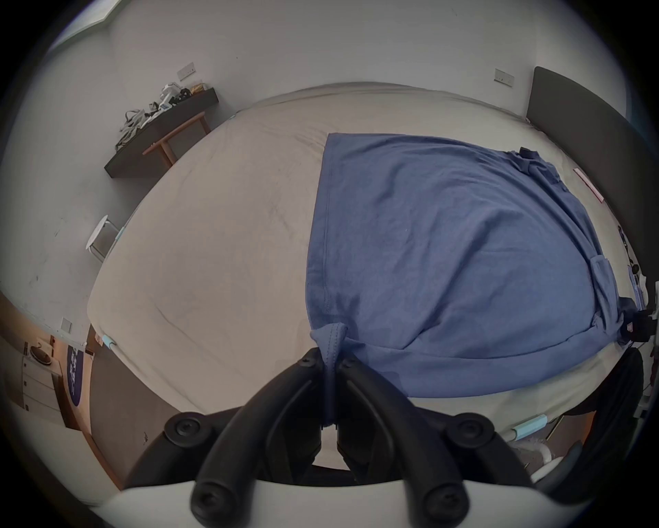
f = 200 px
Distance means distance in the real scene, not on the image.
Question: Point (233, 374) is how far from point (317, 197)?
Answer: 9.8 in.

Question: I want to know how far point (365, 180) is from the camera.
Answer: 11.1 in.

Question: Find the depth of point (310, 150).
Answer: 14.4 in.

Question: what depth is point (420, 346) at
Answer: 5.6 in.

Question: How far back from the lens is point (233, 374)?
Answer: 6.2 in.

Question: Who's closer to the camera, point (262, 372) or point (317, 197)?
Answer: Point (262, 372).

Question: How far from the camera would you say point (498, 272) is?
Answer: 6.3 in.

